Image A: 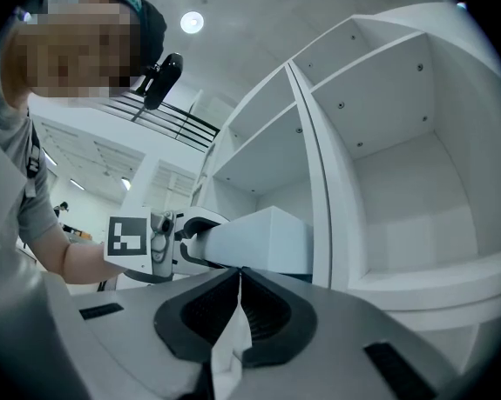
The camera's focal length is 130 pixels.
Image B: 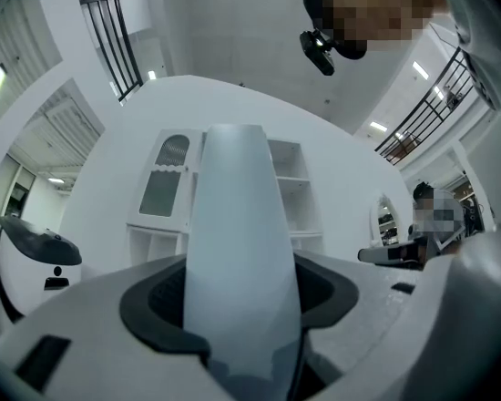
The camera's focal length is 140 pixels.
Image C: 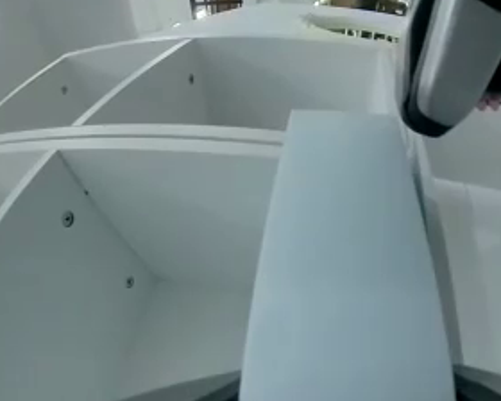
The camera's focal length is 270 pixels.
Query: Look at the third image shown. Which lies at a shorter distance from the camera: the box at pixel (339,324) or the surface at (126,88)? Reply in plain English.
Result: Going with the box at pixel (339,324).
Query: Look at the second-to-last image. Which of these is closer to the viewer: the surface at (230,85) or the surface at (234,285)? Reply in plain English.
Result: It's the surface at (234,285).
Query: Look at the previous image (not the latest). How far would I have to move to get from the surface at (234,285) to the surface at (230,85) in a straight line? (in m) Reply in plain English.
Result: That's roughly 2.33m.
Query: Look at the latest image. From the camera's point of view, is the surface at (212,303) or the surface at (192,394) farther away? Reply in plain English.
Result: The surface at (212,303) lies farther out.
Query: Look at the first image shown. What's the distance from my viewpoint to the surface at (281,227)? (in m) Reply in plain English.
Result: It's about 0.12m away.
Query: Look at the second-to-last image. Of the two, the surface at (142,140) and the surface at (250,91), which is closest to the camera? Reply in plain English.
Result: Looks like the surface at (142,140).
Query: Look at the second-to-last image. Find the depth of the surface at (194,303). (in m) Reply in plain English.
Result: Maybe 0.07m.
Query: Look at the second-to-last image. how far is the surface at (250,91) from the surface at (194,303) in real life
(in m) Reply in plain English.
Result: It's about 2.21m.
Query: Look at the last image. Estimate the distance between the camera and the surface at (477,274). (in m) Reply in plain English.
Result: 0.33m.
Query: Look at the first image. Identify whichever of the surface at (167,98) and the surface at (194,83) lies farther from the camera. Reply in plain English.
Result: The surface at (194,83), it's more distant.
